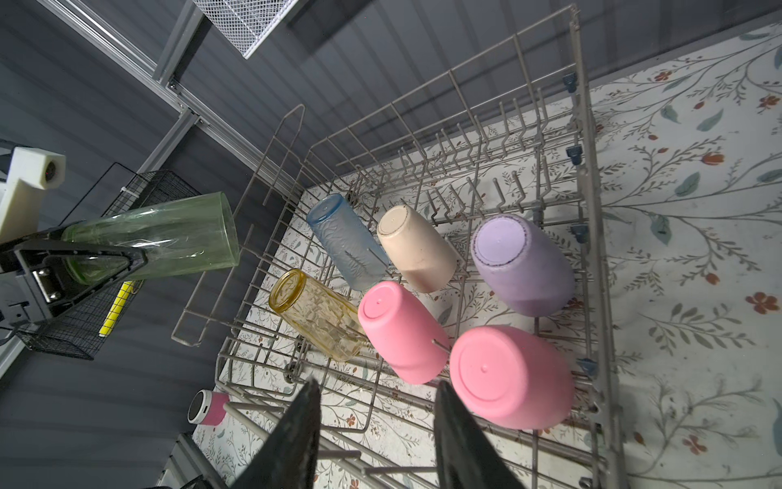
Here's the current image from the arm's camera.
Input: How far do I need to slide sideways to line up with the blue cup? A rough figure will do.
Output: 4 centimetres to the left
Input: how far in front of the tool tip is the blue cup, along the approach
A rough figure will do.
Output: around 30 centimetres
